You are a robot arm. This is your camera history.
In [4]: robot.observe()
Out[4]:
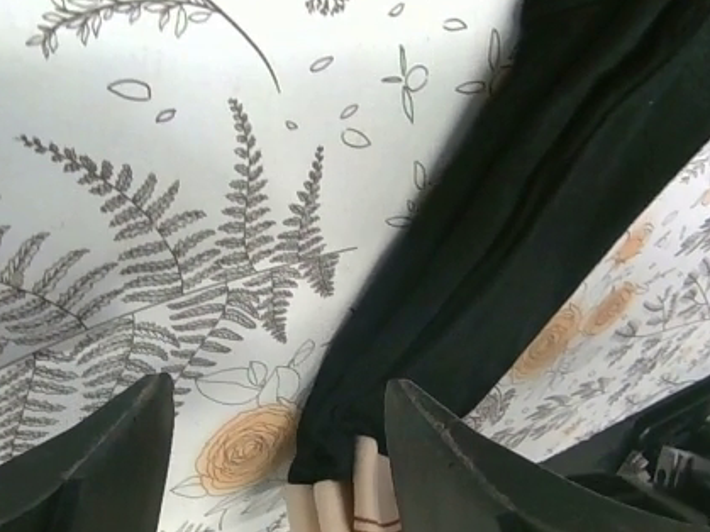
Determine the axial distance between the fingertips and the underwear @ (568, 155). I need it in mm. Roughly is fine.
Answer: 69 mm
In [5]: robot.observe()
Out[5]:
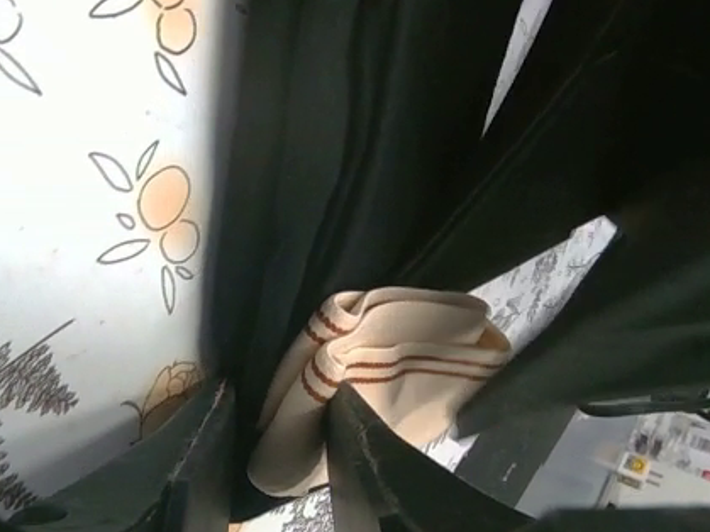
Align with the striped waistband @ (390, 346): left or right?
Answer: right
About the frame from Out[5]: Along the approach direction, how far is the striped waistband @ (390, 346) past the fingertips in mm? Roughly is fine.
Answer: 14 mm
